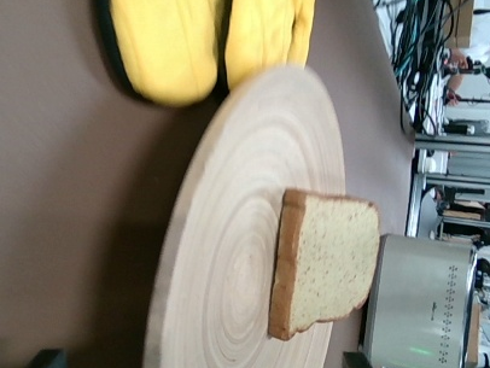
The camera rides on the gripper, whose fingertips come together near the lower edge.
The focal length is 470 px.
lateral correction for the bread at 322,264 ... right
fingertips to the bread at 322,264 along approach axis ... 18.6 centimetres
